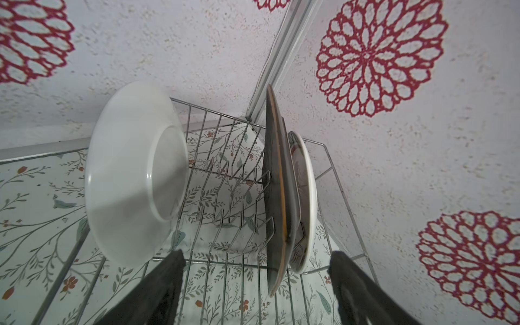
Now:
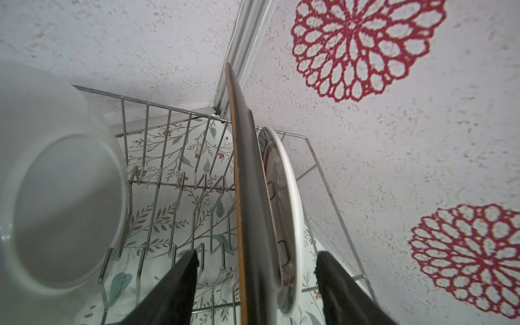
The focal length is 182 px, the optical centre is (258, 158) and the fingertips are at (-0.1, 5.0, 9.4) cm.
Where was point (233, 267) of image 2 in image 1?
[257, 243]
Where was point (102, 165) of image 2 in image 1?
[177, 151]
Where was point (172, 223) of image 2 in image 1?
[214, 202]
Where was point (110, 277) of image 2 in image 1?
[172, 231]
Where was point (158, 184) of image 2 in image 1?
[206, 171]
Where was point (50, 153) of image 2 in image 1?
[163, 135]
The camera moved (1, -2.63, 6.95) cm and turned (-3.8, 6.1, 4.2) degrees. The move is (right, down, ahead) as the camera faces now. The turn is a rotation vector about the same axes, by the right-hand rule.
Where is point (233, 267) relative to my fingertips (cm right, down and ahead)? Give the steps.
Same point in image 1: (257, 243)
Lens distortion: small
Corrected for the turn = (257, 243) rotated by (3.8, -6.1, -4.2) degrees = (244, 230)
Disparity in y = 230 - 267 = -37 px
Pixels from centre = 230 - 158 = 72 px
Depth = (focal length * move down - pixels from centre * move ahead) / disparity = (182 * (-2.63) - 72 * 6.95) / (-37) = (-478.66 - 500.4) / (-37) = -979.06 / (-37) = 26.5 cm
Right of the camera: about -3.7 cm
Down from the camera: about 15.0 cm
Offset = (right, down, depth) - fingertips = (-3.7, 15.0, 26.5) - (-0.1, 5.0, 9.4) = (-3.6, 10.0, 17.1) cm
Would the fingertips close on that exact spot? no
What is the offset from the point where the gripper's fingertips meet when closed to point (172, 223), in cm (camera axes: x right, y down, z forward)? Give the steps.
Same point in image 1: (214, 202)
Lens distortion: small
Corrected for the turn = (214, 202) rotated by (3.8, -6.1, -4.2) degrees = (197, 194)
Disparity in y = 194 - 223 = -29 px
Pixels from centre = 194 - 158 = 36 px
Depth = (focal length * move down - pixels from centre * move ahead) / disparity = (182 * (-2.63) - 36 * 6.95) / (-29) = (-478.66 - 250.2) / (-29) = -728.86 / (-29) = 25.1 cm
Right of the camera: about -11.8 cm
Down from the camera: about 8.5 cm
Offset = (right, down, depth) - fingertips = (-11.8, 8.5, 25.1) - (-0.1, 5.0, 9.4) = (-11.7, 3.5, 15.7) cm
Would the fingertips close on that exact spot? no
